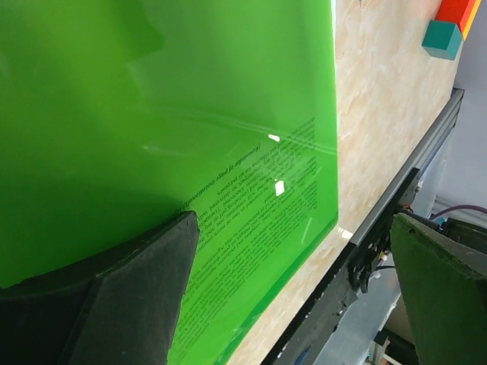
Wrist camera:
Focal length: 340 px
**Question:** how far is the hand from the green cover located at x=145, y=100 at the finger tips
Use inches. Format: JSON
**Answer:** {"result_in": 3.0}

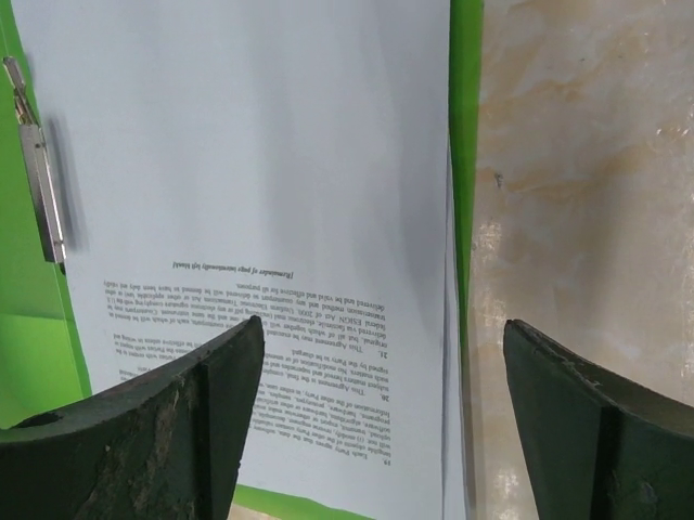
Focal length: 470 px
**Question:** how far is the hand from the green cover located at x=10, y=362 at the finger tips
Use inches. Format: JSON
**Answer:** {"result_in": 13.1}

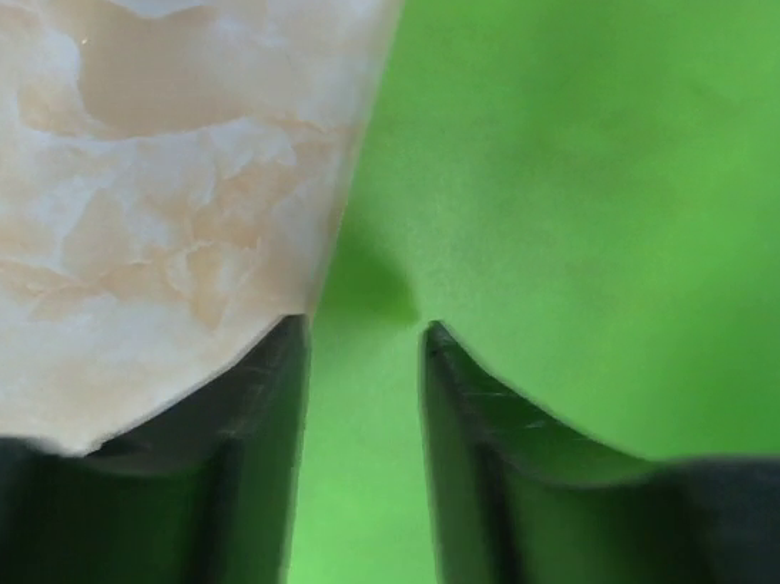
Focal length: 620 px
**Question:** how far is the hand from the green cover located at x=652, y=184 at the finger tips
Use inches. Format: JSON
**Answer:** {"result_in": 3.6}

